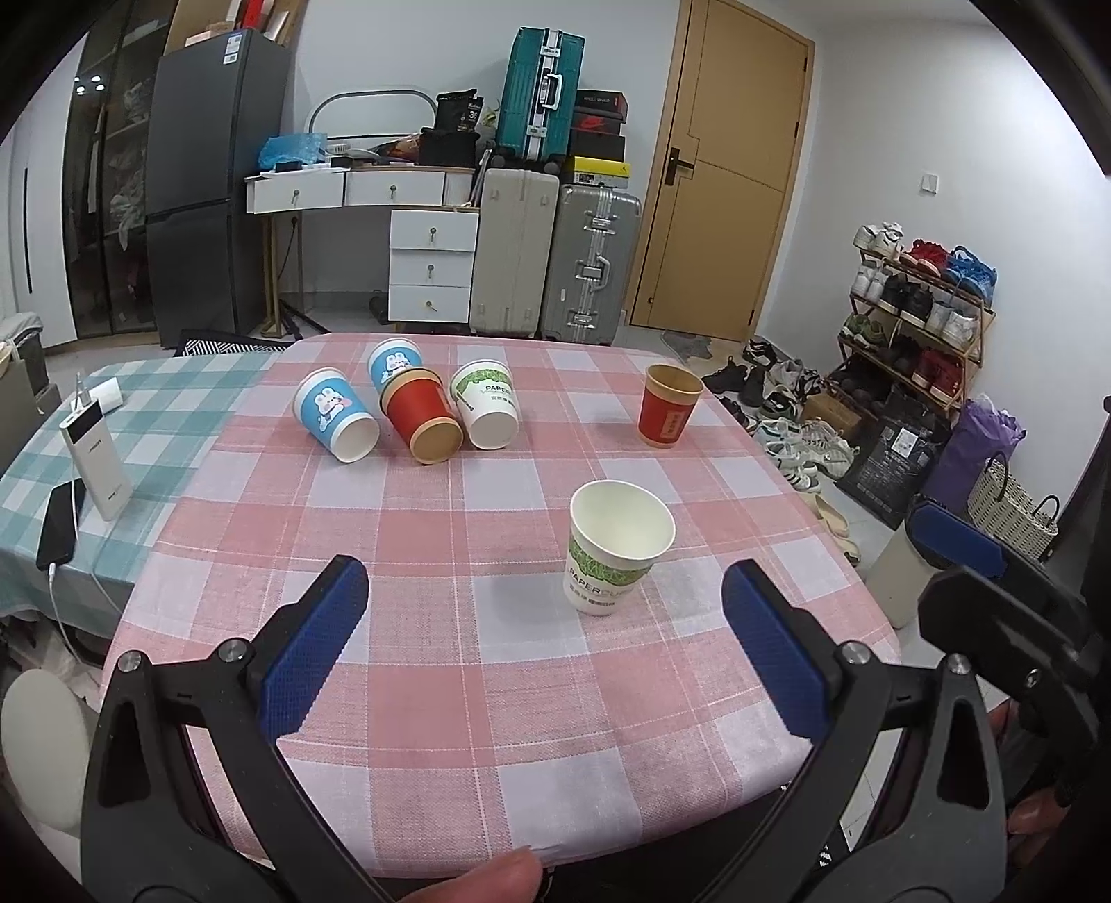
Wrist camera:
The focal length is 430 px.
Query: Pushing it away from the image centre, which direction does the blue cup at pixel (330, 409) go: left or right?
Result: left
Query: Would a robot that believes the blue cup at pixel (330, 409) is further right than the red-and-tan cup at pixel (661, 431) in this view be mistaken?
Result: yes
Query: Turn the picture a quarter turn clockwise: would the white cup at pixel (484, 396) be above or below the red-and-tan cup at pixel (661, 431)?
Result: above
